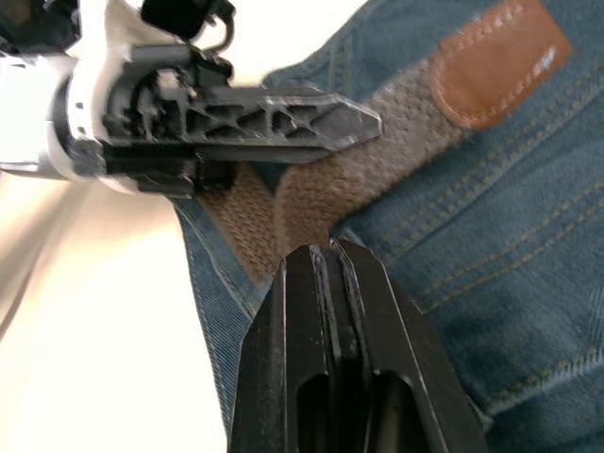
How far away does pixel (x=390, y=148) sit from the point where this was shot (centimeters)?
Maybe 13.6 centimeters.
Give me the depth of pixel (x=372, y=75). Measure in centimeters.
Somewhere near 19.8 centimeters.
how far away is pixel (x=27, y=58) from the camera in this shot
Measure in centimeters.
Maybe 17.9 centimeters.
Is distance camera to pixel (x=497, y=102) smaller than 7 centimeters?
No.
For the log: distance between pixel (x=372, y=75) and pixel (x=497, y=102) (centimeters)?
~9.0 centimeters
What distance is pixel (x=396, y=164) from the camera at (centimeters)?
It's 13.8 centimeters away.
